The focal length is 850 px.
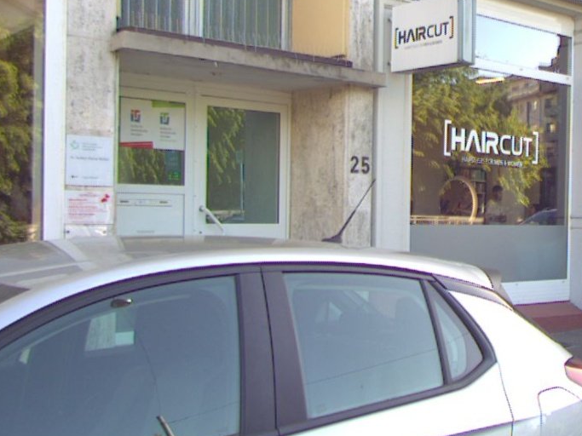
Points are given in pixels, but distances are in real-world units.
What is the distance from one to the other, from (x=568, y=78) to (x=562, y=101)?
314mm

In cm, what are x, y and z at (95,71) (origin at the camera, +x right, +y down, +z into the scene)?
(-141, -102, 638)

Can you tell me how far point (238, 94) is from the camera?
806 centimetres

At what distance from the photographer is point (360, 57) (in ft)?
25.3

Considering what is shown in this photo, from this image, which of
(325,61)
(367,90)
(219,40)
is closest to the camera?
(219,40)

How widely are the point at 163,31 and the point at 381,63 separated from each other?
233 centimetres

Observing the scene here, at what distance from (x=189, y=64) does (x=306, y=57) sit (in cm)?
97

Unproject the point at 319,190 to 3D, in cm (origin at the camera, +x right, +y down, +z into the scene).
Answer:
(28, -25, 801)

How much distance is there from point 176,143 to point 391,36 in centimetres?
223

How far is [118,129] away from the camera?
24.3ft

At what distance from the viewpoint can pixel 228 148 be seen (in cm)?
948

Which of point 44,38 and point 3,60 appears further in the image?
point 3,60

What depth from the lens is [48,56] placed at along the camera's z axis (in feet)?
20.5

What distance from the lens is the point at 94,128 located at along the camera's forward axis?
6392 mm

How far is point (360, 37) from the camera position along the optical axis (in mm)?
7721

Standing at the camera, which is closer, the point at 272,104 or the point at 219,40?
the point at 219,40

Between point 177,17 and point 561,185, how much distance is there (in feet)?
16.6

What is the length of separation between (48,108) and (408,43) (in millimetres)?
3268

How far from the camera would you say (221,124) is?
9668mm

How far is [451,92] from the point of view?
613 inches

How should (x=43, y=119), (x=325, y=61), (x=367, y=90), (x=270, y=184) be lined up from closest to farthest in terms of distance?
1. (x=43, y=119)
2. (x=325, y=61)
3. (x=367, y=90)
4. (x=270, y=184)

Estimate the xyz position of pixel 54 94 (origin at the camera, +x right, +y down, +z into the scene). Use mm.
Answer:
(-1664, -846, 6278)

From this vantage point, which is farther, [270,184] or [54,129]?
[270,184]
